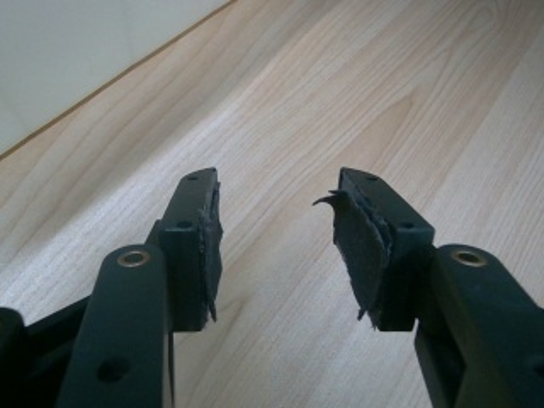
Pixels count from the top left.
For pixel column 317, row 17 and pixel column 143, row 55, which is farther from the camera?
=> The farther one is pixel column 317, row 17.
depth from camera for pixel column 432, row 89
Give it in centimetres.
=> About 21.1 centimeters from the camera.
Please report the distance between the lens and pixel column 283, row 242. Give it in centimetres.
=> Depth: 16.0 centimeters.
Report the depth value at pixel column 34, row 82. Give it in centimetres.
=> I'd estimate 13.4 centimeters.
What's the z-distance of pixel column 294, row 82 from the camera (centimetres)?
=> That's 19.5 centimeters.
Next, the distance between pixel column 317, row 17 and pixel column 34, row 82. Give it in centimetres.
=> About 15.6 centimeters apart.
